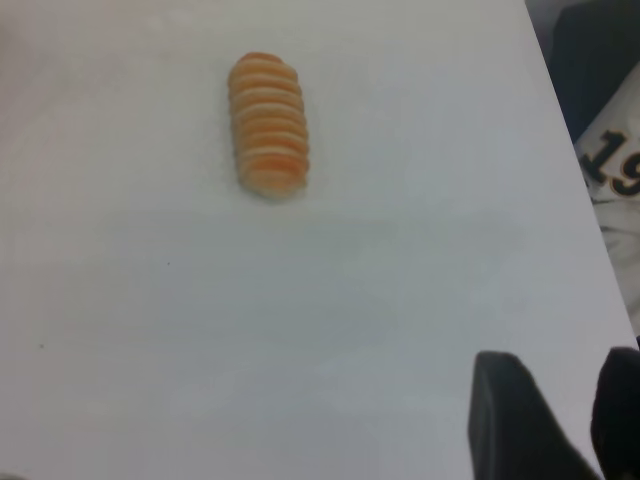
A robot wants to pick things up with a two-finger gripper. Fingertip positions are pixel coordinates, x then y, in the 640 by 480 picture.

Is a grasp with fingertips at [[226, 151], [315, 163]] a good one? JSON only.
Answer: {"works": true}

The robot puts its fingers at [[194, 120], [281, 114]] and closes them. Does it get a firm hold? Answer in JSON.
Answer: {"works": false, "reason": "finger_hits_object"}

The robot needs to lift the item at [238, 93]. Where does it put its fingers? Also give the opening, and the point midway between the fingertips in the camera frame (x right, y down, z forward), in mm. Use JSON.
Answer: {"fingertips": [[219, 132], [316, 129]], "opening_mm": 84, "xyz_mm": [-40, -99, 528]}

